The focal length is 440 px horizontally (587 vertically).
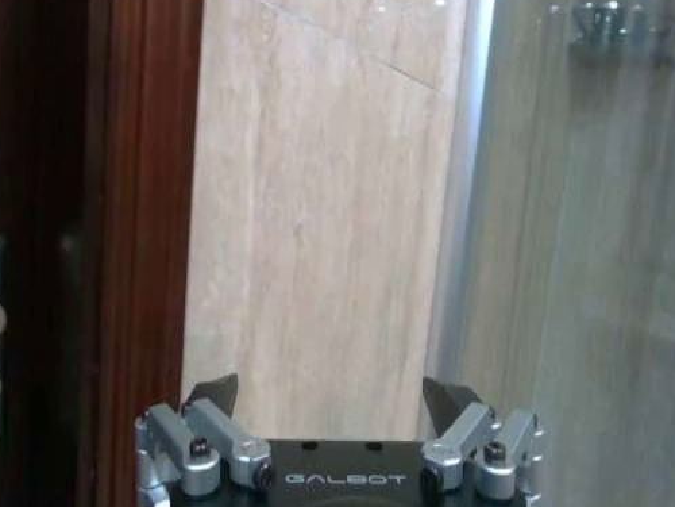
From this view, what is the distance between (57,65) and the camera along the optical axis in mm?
320

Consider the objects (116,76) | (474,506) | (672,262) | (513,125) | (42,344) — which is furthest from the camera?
(513,125)

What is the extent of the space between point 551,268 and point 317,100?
412mm

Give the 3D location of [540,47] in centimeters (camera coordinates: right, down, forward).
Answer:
(30.1, -22.9, 67.1)

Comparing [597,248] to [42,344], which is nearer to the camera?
[42,344]

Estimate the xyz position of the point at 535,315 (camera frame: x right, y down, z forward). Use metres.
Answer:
(0.294, 0.069, 0.677)

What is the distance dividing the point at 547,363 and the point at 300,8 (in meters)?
0.518

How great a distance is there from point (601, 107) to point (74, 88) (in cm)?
64.5

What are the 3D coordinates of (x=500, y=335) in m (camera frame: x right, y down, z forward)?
(0.253, 0.096, 0.706)

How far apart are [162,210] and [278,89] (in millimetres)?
153

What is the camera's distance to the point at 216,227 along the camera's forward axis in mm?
386

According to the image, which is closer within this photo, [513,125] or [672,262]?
[672,262]

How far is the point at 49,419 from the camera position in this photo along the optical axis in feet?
1.157

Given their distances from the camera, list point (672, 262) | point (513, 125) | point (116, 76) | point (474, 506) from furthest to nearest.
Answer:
point (513, 125) → point (672, 262) → point (116, 76) → point (474, 506)

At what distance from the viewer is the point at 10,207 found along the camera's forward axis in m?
0.336

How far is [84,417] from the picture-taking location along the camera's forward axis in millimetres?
331

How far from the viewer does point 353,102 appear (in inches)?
20.03

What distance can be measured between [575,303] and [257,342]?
1.530 feet

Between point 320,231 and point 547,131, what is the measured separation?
386 millimetres

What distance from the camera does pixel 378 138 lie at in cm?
55.7

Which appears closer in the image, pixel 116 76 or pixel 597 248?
pixel 116 76

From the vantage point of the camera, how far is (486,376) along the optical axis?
0.719 m

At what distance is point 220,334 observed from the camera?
0.408m
